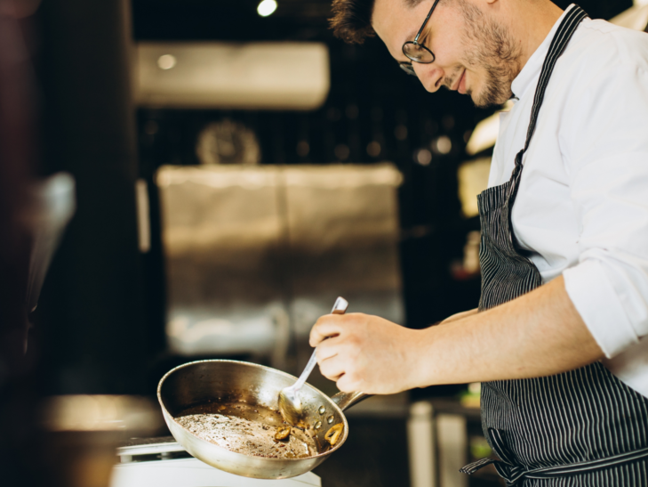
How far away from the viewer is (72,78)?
206 centimetres

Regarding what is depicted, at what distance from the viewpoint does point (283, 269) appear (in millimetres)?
4459

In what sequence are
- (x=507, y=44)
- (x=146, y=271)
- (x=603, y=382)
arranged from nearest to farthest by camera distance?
(x=603, y=382) → (x=507, y=44) → (x=146, y=271)

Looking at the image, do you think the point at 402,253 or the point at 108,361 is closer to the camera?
the point at 108,361

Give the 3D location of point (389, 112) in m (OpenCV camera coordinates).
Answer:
(0.48, -0.96, 4.84)

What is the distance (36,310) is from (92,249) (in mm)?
2148

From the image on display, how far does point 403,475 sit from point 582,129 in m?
3.26

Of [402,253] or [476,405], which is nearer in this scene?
[476,405]

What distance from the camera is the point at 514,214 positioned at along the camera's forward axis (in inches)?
41.1

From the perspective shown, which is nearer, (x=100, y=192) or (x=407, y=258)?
(x=100, y=192)

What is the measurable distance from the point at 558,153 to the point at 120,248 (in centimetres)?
171

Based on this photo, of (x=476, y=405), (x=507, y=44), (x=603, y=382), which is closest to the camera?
(x=603, y=382)

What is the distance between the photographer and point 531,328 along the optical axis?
2.53ft

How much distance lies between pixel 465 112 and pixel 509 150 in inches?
147

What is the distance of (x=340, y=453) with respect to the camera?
12.4ft

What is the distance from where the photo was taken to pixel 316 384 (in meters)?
4.07

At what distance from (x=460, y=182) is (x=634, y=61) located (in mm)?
3478

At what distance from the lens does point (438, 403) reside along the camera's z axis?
152 inches

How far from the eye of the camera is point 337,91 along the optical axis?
477 centimetres

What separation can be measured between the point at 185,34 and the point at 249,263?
63.2 inches

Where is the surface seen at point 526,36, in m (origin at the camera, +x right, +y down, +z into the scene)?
(0.34, -0.34, 1.10)

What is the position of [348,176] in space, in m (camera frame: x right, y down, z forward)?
(0.17, -0.48, 4.69)

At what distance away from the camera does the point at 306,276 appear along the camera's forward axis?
4.49 m
